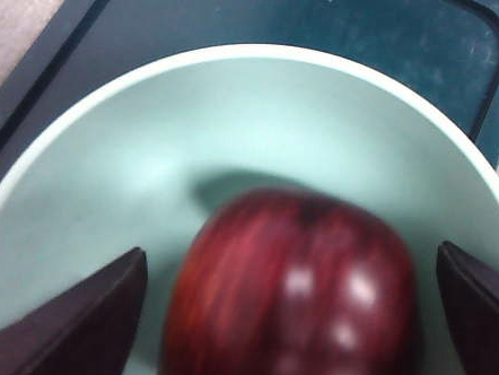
What distance separates the apple from the camera, in mm? Answer: 103 mm
